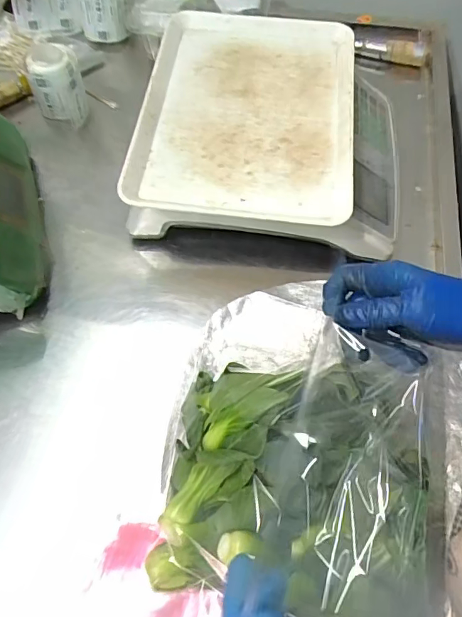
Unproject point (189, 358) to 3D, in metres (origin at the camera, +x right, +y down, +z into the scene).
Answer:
(-0.039, 0.047, 0.438)

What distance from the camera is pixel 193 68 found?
509 millimetres

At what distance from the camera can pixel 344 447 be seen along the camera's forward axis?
29.3 cm

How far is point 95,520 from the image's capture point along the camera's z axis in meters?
0.381

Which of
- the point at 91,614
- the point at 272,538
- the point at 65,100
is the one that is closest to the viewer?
the point at 272,538

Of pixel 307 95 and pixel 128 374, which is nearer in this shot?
pixel 128 374

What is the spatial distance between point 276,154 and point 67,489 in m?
0.358

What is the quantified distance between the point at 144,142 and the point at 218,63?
15.5 centimetres

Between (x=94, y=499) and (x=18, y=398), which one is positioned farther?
(x=18, y=398)

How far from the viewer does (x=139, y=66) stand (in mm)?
676

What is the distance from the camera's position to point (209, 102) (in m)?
0.484

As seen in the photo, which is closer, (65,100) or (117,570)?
(117,570)

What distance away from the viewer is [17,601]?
35.6cm

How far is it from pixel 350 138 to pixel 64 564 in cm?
44.8

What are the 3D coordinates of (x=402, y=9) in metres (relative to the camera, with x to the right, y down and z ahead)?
(0.262, -0.456, 0.706)

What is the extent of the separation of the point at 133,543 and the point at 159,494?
0.041 metres

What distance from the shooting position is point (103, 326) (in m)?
0.459

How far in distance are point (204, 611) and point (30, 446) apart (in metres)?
0.201

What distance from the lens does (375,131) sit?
0.517 metres

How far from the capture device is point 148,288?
1.570 feet

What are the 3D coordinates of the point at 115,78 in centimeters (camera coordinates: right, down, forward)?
(-17.2, -34.4, 69.3)

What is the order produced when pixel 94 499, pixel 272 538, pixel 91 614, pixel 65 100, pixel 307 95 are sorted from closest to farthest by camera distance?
pixel 272 538 → pixel 91 614 → pixel 94 499 → pixel 307 95 → pixel 65 100

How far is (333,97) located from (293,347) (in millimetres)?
264
